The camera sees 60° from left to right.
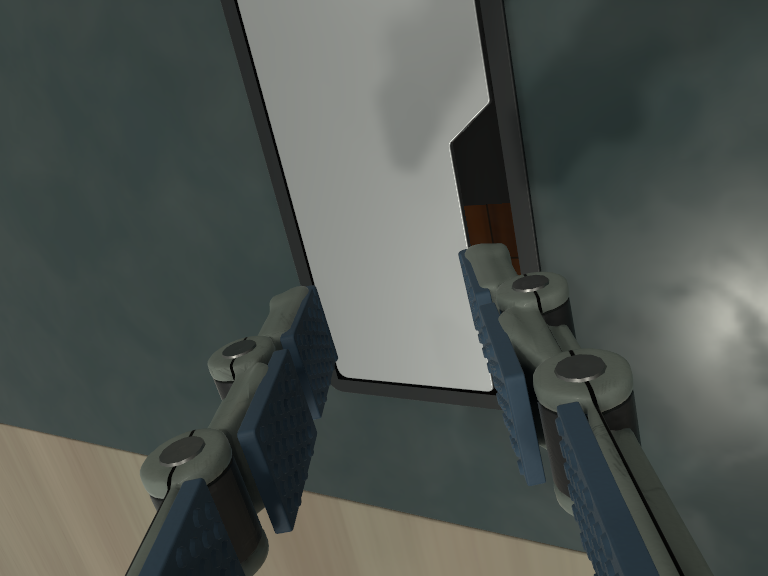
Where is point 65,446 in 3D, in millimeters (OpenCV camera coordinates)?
(-232, 116, 480)

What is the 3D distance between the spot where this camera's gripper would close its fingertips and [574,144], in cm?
9.0

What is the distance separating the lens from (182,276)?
13.08 inches

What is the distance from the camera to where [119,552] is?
1.677 feet

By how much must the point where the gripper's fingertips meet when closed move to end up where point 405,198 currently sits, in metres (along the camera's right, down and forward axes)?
(0.005, -0.046, 0.075)

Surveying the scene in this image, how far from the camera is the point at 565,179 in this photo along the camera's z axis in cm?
21.4

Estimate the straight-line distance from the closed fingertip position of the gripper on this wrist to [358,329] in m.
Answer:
0.115

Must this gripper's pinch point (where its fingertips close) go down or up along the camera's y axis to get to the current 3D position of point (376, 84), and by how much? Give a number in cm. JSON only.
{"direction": "up", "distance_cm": 8.4}

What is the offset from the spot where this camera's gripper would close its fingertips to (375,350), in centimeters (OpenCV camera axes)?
(-0.7, 1.4, 11.4)

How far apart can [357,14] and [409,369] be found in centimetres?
14.0

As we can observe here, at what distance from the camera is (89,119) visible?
12.50 inches

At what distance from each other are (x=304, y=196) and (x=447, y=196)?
6.4 cm

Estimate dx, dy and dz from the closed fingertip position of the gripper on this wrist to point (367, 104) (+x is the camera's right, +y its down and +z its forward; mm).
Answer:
(-9, -79, 66)

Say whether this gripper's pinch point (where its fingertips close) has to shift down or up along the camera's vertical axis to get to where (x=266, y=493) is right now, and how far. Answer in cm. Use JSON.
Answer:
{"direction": "down", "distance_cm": 2.6}

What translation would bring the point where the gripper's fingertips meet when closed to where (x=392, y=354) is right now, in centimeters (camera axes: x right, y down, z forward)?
(0.1, 1.6, 11.0)

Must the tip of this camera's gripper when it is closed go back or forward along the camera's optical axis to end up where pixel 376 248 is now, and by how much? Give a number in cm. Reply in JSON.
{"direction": "forward", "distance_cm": 9.1}

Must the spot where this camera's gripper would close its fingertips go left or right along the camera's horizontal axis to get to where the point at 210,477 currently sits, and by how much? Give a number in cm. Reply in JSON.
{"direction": "left", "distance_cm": 3.3}

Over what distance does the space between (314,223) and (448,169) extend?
0.067 metres

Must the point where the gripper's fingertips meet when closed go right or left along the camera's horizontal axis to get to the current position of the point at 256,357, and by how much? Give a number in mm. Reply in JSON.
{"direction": "left", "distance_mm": 32}

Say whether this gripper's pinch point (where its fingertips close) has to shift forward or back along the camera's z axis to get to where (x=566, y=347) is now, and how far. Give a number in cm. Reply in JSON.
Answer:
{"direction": "back", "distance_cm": 3.9}
